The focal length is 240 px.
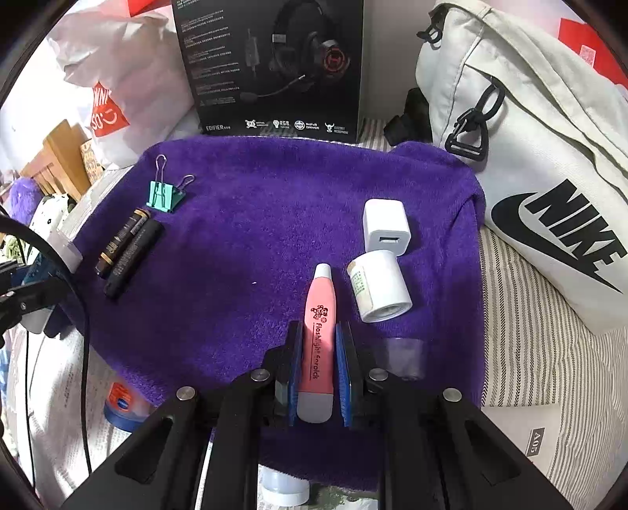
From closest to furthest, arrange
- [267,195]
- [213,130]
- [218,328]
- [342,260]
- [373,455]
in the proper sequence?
[373,455], [218,328], [342,260], [267,195], [213,130]

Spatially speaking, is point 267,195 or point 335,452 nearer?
point 335,452

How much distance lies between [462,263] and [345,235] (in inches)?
3.21

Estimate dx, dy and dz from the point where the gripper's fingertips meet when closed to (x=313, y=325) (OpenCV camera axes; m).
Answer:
(-0.004, -0.007, -0.009)

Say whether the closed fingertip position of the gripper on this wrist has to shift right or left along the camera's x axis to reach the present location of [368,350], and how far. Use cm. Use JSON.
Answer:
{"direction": "right", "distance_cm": 2.0}

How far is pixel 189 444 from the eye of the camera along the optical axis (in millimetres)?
47

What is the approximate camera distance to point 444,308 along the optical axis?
5.09 inches

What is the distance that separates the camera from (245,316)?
0.14m

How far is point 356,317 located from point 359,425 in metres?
0.07

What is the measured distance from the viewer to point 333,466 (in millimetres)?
89

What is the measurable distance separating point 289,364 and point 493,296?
153 mm

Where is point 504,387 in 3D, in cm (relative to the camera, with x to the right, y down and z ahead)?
(12.1, 7.9, 10.8)

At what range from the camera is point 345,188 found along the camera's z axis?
18.9 centimetres

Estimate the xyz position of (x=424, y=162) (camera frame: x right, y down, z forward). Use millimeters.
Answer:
(83, -82, 163)

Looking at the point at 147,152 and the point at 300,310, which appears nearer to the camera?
the point at 300,310

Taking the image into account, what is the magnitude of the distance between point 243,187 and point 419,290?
16.9cm

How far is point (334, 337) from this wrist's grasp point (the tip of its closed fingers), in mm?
14

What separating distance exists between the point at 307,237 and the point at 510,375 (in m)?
0.18

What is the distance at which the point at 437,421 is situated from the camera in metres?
0.06

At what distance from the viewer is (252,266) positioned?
15.8cm

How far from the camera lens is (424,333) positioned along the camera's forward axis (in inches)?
5.08

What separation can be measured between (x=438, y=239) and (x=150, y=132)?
354mm

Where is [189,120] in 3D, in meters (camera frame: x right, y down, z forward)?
(-0.181, -0.204, 0.254)

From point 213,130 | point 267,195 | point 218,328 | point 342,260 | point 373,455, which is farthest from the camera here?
point 213,130

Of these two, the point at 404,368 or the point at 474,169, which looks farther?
the point at 474,169

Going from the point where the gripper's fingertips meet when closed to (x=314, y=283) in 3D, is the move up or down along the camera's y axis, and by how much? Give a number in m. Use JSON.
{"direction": "up", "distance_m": 0.027}

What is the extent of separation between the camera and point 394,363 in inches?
3.96
